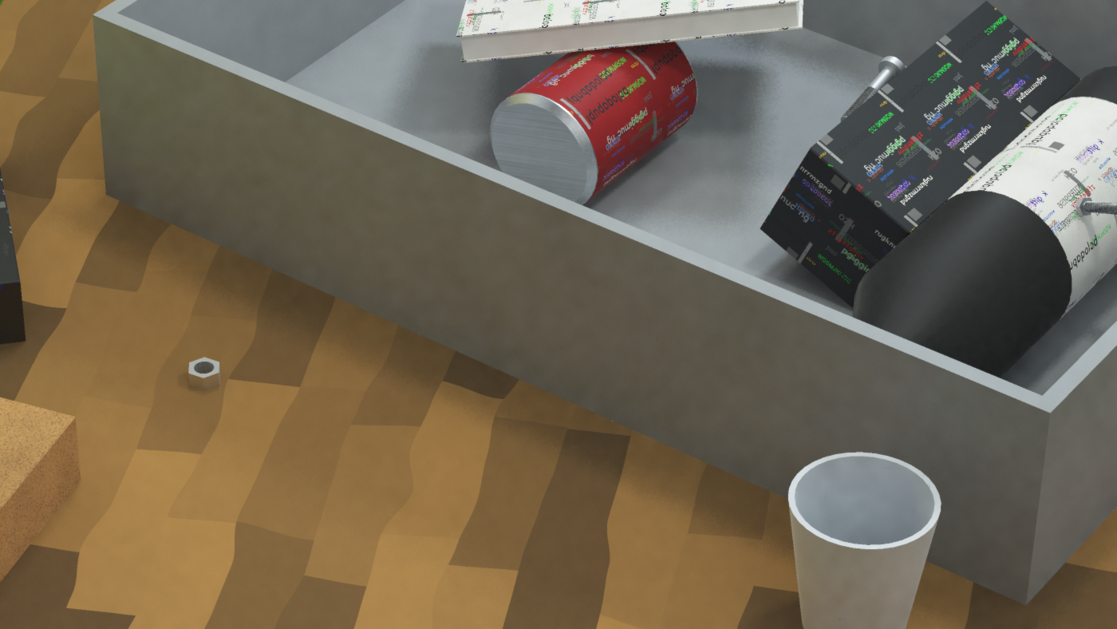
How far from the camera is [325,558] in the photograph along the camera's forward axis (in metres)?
1.722

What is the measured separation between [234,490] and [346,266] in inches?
6.81

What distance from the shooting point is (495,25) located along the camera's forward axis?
197.1cm

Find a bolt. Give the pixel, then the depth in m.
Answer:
(886, 77), 1.933 m

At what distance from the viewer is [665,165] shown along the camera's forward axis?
6.580ft

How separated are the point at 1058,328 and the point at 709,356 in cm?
23.8

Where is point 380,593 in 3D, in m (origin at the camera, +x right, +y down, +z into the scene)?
(-0.087, 0.137, 1.702)

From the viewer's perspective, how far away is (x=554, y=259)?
1782 millimetres

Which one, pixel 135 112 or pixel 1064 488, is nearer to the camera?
pixel 1064 488

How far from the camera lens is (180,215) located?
1.947m

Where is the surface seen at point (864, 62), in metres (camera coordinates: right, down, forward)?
(0.186, -0.153, 2.100)

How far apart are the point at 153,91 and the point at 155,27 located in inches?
2.05

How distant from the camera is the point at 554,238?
5.821ft

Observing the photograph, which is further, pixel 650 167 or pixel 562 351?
pixel 650 167

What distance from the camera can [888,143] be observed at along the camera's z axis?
1.878 metres

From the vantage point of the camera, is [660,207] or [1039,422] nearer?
[1039,422]

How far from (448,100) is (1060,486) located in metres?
0.531

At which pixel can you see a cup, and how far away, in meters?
[860,539], 1.694 meters

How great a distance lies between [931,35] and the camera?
2.074m
